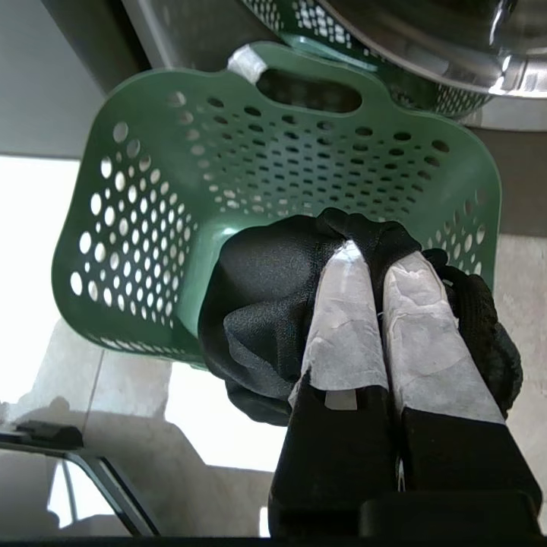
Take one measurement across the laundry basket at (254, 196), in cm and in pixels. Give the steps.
Actual span: about 39.0 cm
Opposite edges: (56, 249), (475, 137)
Apparent span = sqrt((475 - 56)^2 + (249 - 137)^2) = 434 px
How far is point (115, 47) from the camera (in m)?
0.533
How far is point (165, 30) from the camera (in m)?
0.451
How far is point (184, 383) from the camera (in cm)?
68.7
